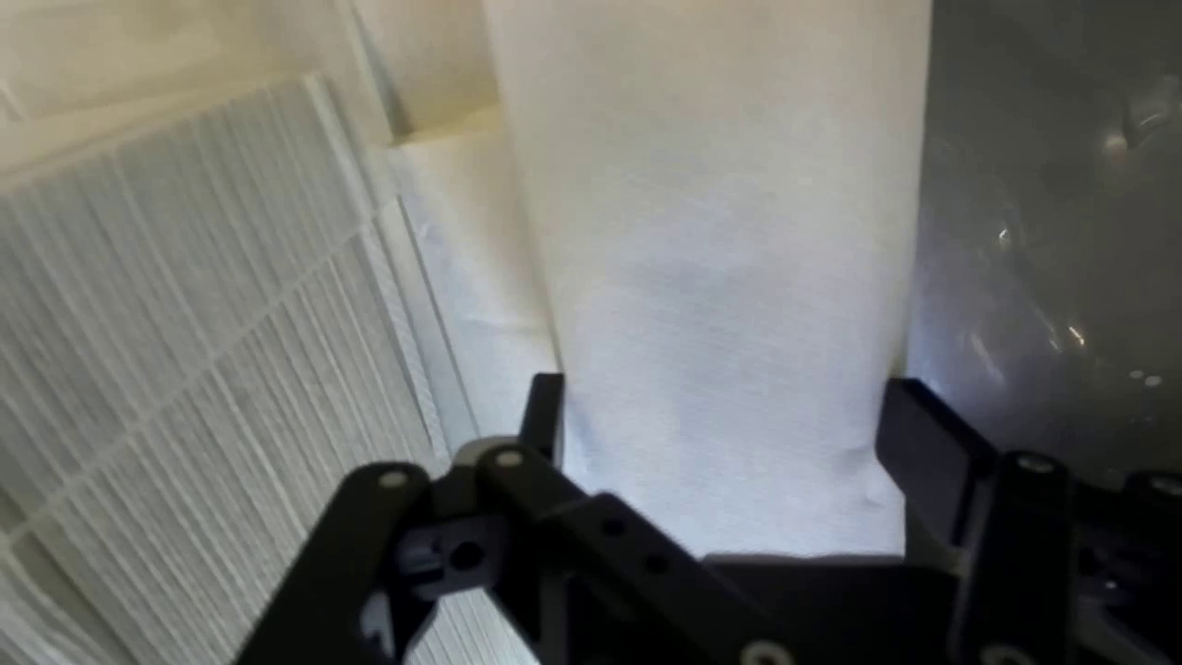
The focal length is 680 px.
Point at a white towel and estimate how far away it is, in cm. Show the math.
Position in the image: (729, 278)
Edge pixels: (546, 277), (910, 277)
Span in the image = 910 - 546 = 364 px
Real span ~ 7.8 cm
Distance = focal length * real span / span in the image = 680 * 7.8 / 364 = 14.6 cm
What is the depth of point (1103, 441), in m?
0.36
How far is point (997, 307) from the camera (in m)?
0.33
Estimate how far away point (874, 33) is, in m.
0.12
